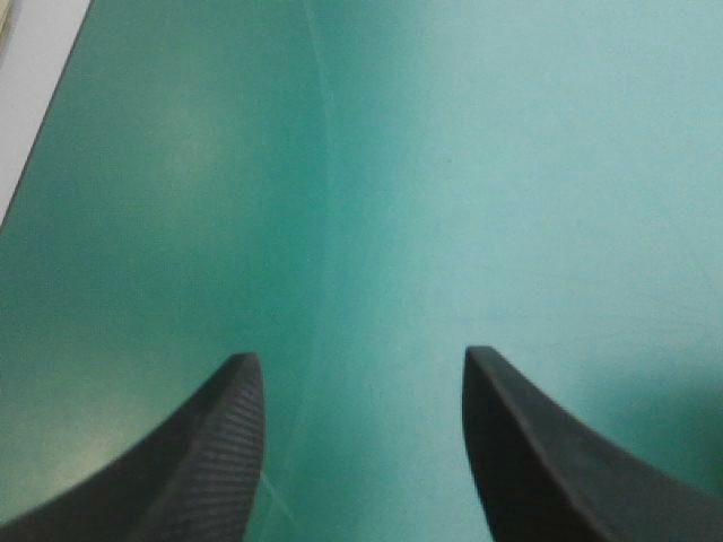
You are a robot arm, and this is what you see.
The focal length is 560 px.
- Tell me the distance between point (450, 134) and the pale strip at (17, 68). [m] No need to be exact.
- 0.29 m
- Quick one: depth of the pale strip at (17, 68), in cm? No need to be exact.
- 38 cm
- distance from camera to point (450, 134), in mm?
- 357 mm
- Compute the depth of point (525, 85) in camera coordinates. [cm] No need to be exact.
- 37 cm
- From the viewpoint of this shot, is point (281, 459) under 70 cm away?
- Yes
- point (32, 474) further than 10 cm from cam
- Yes
